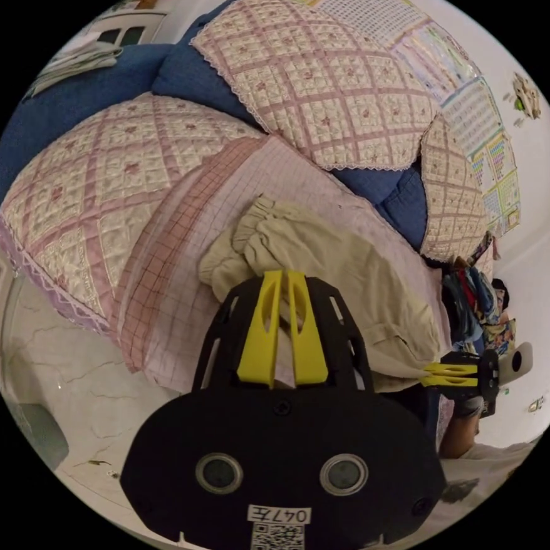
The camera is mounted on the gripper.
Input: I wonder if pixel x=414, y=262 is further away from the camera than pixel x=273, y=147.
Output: Yes.
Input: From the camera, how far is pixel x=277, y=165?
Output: 55.7 cm.
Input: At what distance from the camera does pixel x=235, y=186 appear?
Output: 41.3 cm.
